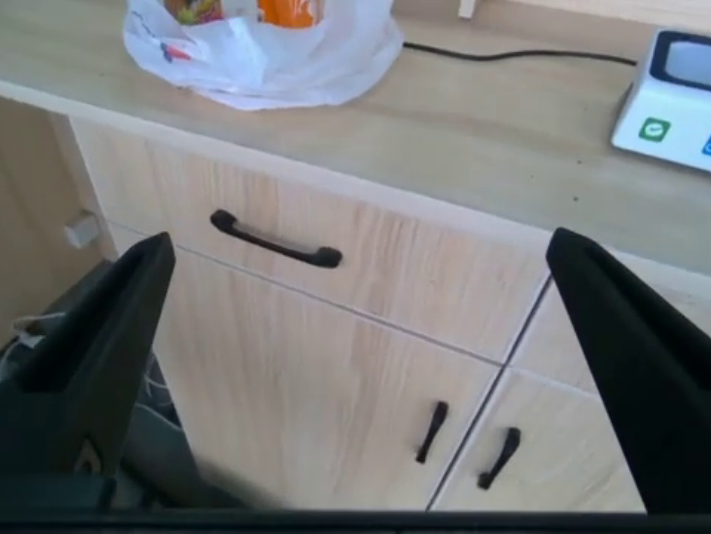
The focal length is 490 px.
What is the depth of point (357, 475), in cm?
77.8
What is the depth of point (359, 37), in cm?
42.3
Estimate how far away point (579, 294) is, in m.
0.11
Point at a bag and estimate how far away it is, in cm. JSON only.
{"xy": [256, 60], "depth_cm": 33.7}
